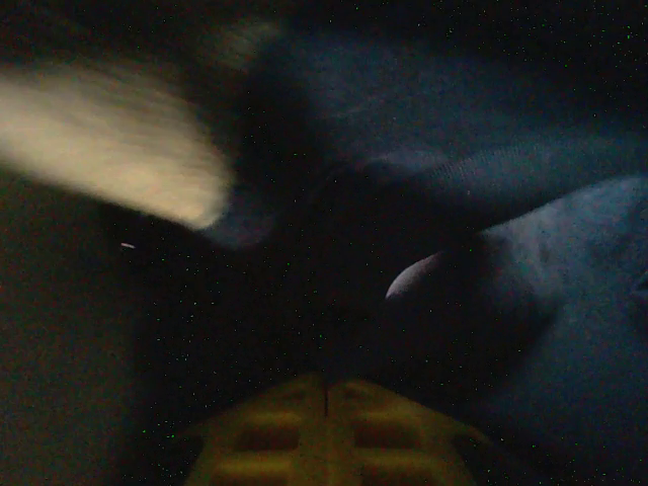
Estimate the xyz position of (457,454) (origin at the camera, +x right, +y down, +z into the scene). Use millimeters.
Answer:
(20, 31, 59)

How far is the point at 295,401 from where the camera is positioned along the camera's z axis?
0.08 metres

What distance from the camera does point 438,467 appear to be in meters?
0.06

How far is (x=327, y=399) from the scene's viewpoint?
7.7 cm

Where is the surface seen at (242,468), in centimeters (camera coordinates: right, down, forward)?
(-1.1, 3.3, 5.8)

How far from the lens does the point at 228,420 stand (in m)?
0.07

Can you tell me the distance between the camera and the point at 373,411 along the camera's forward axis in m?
0.07

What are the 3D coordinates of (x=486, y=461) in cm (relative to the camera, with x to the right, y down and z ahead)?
(2.4, 3.1, 5.7)

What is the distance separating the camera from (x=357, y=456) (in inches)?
2.33

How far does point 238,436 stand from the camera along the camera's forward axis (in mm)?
66

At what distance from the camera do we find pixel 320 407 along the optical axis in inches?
2.88

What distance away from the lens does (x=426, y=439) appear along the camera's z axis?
0.206ft
